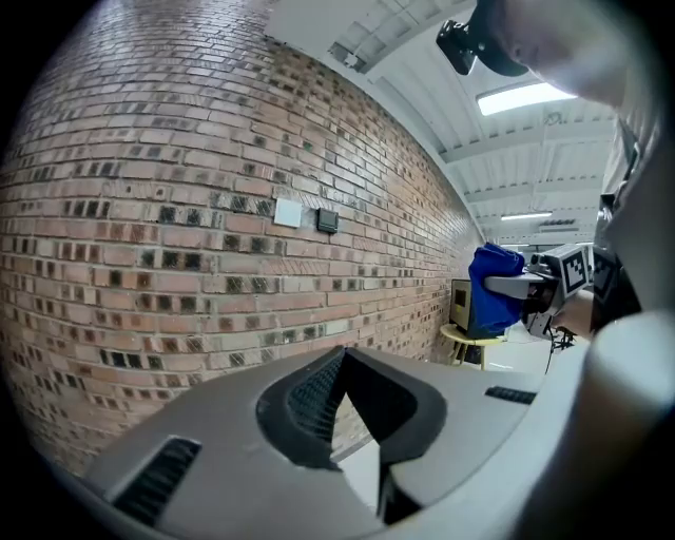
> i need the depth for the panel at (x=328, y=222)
59.9 cm
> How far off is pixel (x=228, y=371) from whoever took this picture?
39.4 cm
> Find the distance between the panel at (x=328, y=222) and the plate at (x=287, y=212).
16.3 cm
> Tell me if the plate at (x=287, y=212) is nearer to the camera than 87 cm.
Yes
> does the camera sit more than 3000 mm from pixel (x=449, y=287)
No
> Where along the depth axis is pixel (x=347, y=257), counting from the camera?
67.8 cm
